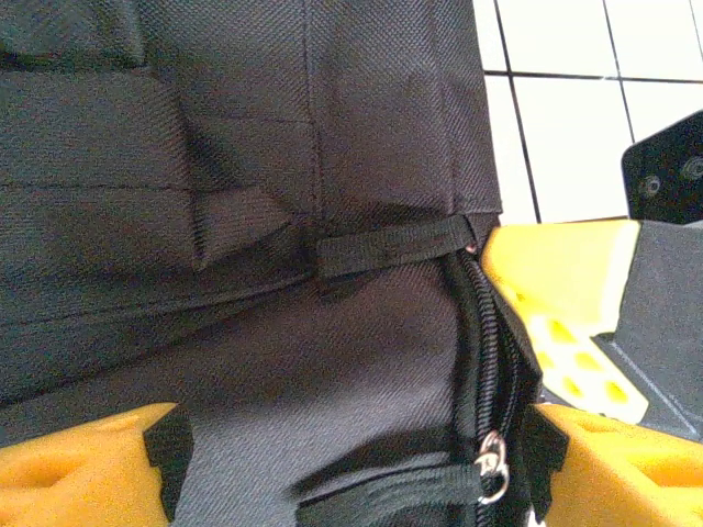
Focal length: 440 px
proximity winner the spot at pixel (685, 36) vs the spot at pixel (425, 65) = spot at pixel (425, 65)
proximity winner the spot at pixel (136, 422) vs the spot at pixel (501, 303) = spot at pixel (136, 422)
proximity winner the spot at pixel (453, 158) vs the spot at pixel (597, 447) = spot at pixel (597, 447)
